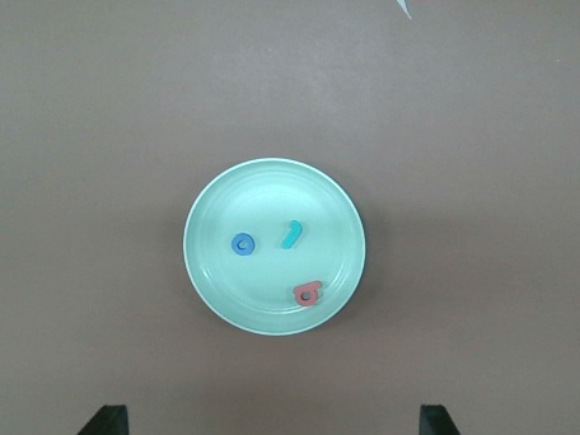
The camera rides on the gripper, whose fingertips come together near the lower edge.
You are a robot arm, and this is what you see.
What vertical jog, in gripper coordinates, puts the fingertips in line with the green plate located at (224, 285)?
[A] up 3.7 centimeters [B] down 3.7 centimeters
[B] down 3.7 centimeters
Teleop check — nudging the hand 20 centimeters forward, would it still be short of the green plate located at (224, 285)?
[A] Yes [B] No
[A] Yes
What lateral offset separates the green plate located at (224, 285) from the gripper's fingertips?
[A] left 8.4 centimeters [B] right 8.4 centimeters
[A] left 8.4 centimeters
